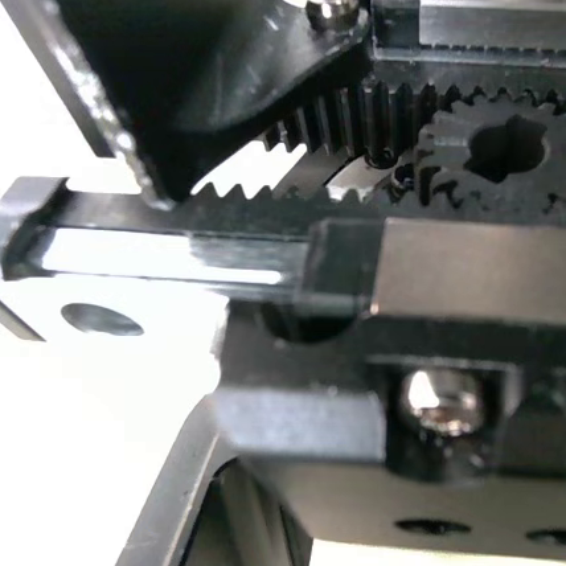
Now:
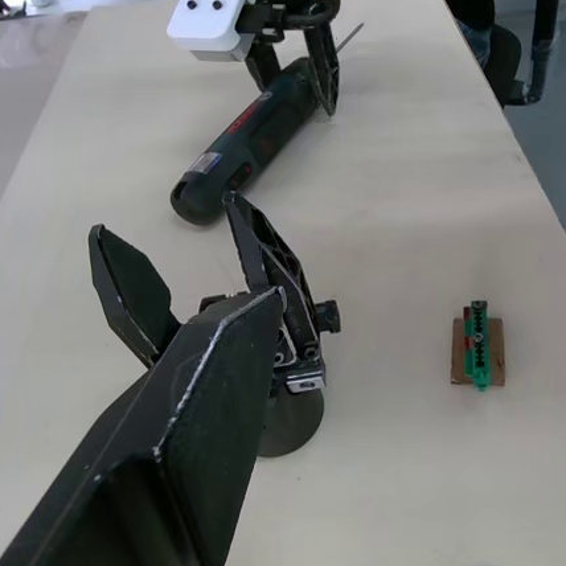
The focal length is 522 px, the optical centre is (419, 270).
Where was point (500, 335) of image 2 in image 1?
out of view
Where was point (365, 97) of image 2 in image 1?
out of view
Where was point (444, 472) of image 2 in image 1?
out of view
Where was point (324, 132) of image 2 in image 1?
out of view
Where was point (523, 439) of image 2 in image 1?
out of view
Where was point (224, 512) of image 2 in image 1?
on the gripper
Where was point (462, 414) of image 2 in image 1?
out of view
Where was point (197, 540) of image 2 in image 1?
on the gripper
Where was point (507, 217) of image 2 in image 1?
out of view
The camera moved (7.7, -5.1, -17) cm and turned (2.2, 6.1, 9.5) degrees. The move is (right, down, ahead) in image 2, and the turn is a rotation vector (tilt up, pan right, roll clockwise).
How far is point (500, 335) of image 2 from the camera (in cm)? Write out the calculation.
In image 1: out of view, so can't triangulate
Depth ≈ 27.8 cm
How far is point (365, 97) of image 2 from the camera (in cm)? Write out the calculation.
In image 1: out of view, so can't triangulate
Depth ≈ 43.5 cm
